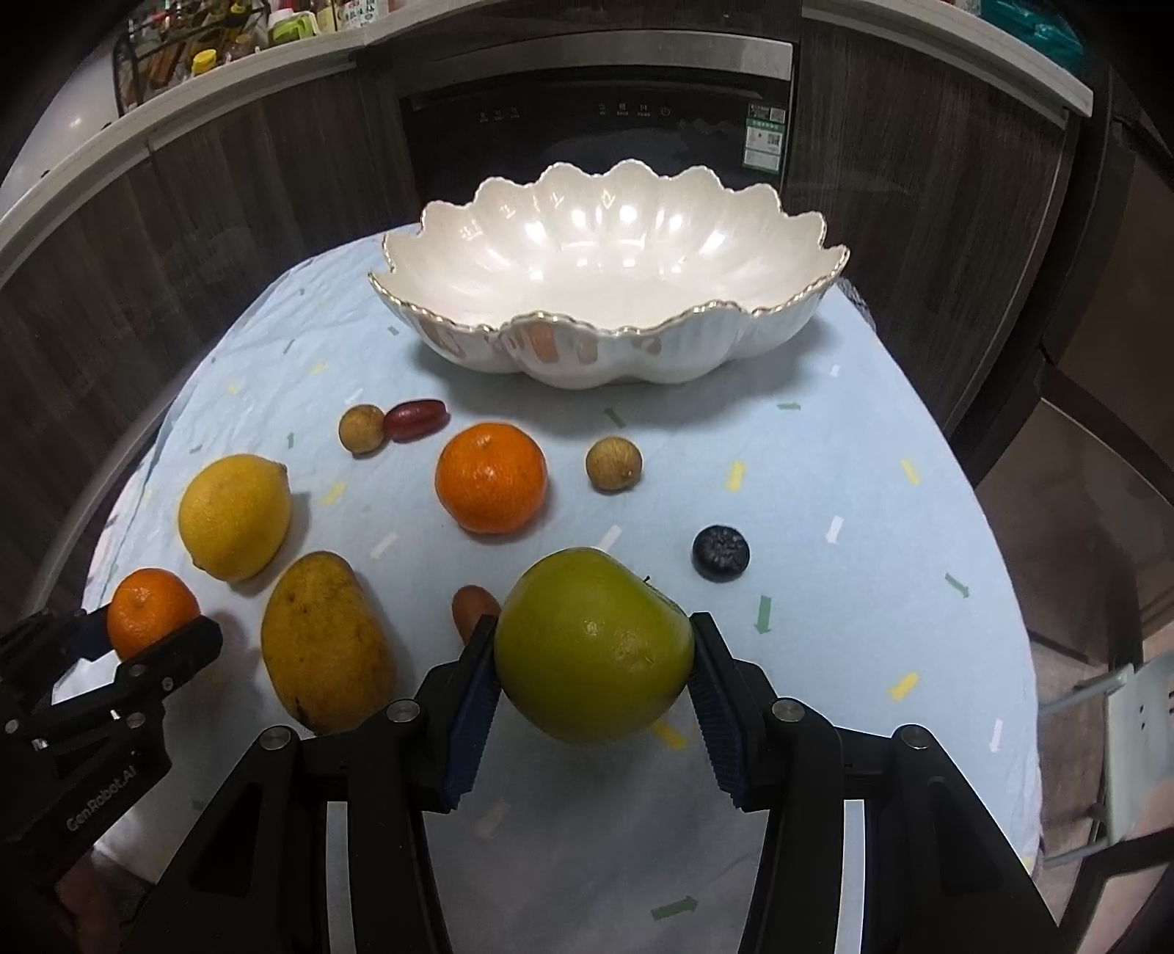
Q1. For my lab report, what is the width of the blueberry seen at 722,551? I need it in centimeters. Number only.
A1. 2.2

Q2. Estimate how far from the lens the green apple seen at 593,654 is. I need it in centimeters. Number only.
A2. 8.6

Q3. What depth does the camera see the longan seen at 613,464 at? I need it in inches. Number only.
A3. 7.1

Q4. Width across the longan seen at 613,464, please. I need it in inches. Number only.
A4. 0.9

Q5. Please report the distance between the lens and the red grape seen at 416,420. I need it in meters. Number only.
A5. 0.213

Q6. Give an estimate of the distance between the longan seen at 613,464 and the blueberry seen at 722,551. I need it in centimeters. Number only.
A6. 5.5

